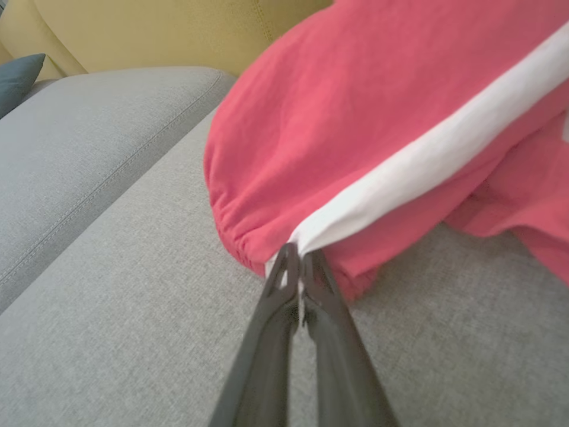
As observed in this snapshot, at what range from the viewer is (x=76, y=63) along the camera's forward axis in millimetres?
1214

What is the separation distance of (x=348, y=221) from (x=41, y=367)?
0.198 meters

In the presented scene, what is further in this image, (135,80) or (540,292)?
(135,80)

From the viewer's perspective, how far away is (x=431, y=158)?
0.083m

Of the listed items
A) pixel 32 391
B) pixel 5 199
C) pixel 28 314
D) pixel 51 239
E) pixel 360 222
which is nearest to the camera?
pixel 360 222

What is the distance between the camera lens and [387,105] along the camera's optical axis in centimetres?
9.8

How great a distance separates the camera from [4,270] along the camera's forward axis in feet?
1.210

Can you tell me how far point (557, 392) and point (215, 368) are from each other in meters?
0.121

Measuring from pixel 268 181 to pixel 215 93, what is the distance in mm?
451

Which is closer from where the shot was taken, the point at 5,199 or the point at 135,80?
the point at 5,199

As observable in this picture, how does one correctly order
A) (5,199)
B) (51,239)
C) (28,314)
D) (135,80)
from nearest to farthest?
(28,314) < (51,239) < (5,199) < (135,80)

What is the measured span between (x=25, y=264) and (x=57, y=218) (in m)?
0.069

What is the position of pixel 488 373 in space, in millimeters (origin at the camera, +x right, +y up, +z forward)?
(66, -52, 86)

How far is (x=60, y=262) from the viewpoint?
250 mm

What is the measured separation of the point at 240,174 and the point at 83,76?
1.116m

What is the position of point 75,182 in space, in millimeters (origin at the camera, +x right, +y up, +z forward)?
(-295, 44, 420)

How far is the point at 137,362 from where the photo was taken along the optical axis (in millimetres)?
138

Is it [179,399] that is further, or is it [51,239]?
[51,239]

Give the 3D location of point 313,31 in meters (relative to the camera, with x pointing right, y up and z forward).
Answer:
(0.010, 0.065, 0.105)

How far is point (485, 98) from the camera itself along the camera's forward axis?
8.2cm

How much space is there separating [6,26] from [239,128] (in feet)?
7.034

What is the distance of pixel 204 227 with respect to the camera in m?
0.182

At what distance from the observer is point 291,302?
77 mm
